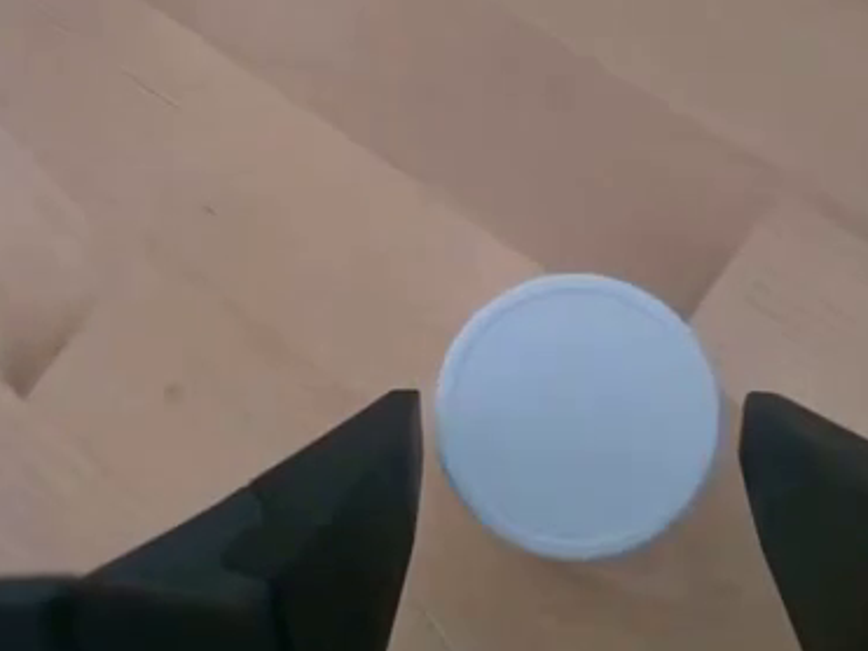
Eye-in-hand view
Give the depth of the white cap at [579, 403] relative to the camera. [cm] Approximately 11.3 centimeters.
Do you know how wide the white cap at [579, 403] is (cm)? I'd say 4.2 centimeters.
